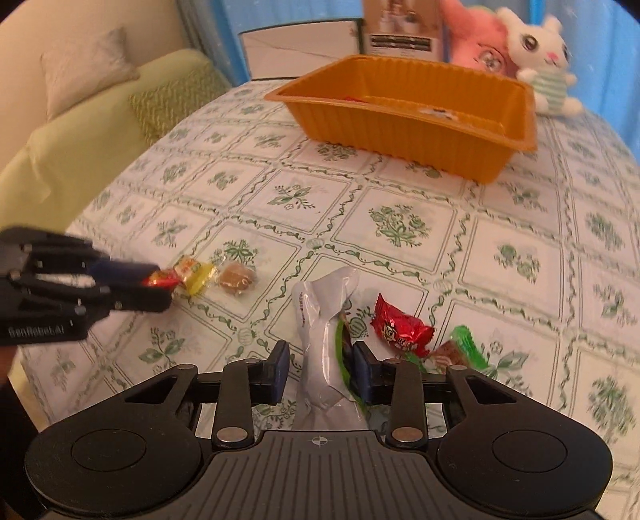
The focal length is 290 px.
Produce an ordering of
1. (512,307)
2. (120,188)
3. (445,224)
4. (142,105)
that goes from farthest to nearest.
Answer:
(142,105), (120,188), (445,224), (512,307)

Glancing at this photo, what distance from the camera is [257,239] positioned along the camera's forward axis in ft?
0.81

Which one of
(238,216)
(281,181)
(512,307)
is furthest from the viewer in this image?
(281,181)

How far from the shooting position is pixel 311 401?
0.12m

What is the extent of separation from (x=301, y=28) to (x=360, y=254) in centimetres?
49.9

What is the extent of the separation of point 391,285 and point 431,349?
52 millimetres

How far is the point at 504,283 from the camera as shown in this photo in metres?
0.18

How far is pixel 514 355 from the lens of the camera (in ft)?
0.50

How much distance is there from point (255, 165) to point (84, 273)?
0.22 metres

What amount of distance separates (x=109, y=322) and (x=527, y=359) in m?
0.33

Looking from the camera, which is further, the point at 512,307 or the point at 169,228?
the point at 169,228

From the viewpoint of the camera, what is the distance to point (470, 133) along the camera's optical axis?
18.9 cm

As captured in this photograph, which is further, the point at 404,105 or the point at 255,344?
the point at 404,105

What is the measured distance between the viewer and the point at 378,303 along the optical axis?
0.534 feet

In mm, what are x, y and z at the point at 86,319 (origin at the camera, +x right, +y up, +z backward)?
(-124, -23, -123)

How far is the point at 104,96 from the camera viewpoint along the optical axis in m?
0.85

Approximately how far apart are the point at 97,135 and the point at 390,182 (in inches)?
49.48

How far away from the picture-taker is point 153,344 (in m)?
0.20

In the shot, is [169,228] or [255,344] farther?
[169,228]

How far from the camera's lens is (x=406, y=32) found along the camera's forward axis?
0.36 metres

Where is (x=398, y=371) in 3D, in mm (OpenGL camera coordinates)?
(24, -29, -87)

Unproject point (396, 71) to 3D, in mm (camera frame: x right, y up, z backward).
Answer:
(110, 294, -345)

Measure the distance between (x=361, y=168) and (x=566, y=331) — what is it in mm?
235
